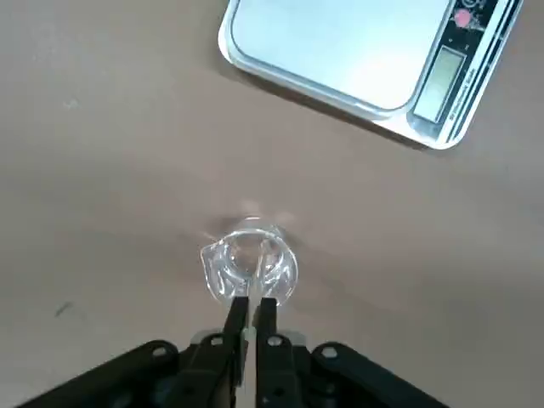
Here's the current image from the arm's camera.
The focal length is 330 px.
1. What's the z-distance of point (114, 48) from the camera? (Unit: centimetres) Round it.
approx. 26 centimetres
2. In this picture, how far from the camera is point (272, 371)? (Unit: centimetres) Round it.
approx. 9 centimetres
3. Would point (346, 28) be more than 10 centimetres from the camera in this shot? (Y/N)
Y
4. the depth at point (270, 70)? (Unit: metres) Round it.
approx. 0.23 metres
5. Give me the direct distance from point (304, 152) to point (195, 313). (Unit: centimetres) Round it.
approx. 17 centimetres
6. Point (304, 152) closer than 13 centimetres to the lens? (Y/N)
N
